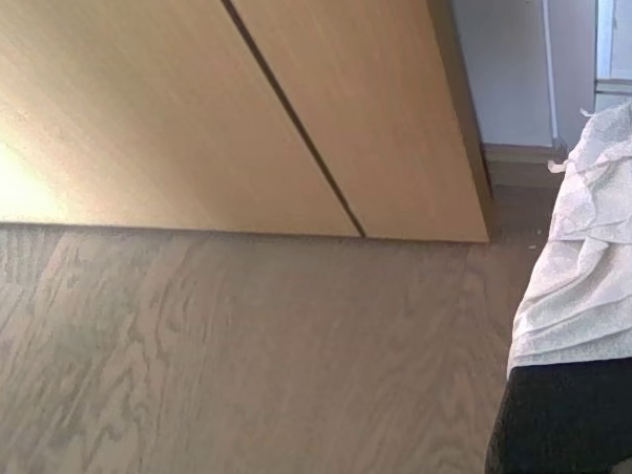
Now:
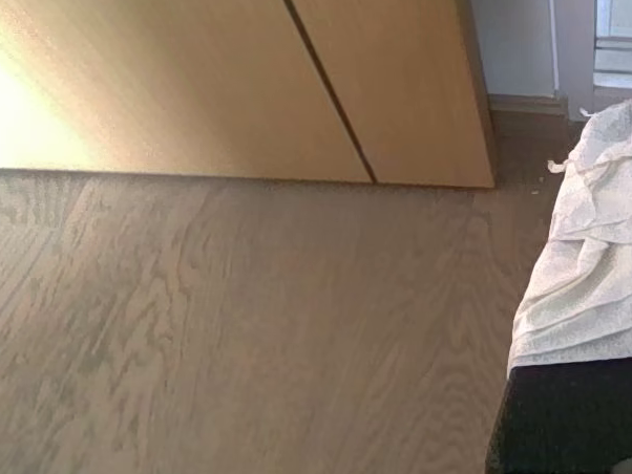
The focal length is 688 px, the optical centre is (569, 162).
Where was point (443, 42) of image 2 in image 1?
[432, 105]
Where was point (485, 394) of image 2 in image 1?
[479, 471]
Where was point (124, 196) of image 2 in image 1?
[101, 251]
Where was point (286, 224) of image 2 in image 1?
[270, 282]
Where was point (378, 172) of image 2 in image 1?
[366, 227]
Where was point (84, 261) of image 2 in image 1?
[57, 322]
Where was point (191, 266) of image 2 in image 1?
[170, 328]
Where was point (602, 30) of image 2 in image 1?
[602, 73]
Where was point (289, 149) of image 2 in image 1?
[272, 205]
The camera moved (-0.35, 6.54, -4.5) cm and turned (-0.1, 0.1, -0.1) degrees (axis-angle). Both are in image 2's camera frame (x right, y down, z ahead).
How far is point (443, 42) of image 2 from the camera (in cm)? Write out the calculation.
Match in image 1: (432, 105)
Lens distortion: small
Corrected for the turn = (432, 105) rotated by (0.1, -0.1, 0.1) degrees = (431, 104)
Disparity in y = 104 − 42 = 62 px
Pixels from centre = 104 − 162 = -58 px
Depth = (focal length × move down − pixels from centre × move ahead) / disparity = (688 × 6.54 − (-58) × (-4.5)) / 62 = (4499.52 − 261) / 62 = 4238.52 / 62 = 68.4 cm
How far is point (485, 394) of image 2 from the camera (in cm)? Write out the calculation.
Match in image 1: (479, 471)
Lens distortion: small
Corrected for the turn = (479, 471) rotated by (0.1, -0.1, 0.1) degrees = (477, 469)
Disparity in y = 469 − 394 = 75 px
Pixels from centre = 469 − 162 = 307 px
Depth = (focal length × move down − pixels from centre × move ahead) / disparity = (688 × 6.54 − 307 × (-4.5)) / 75 = (4499.52 − (-1381.5)) / 75 = 5881.02 / 75 = 78.4 cm
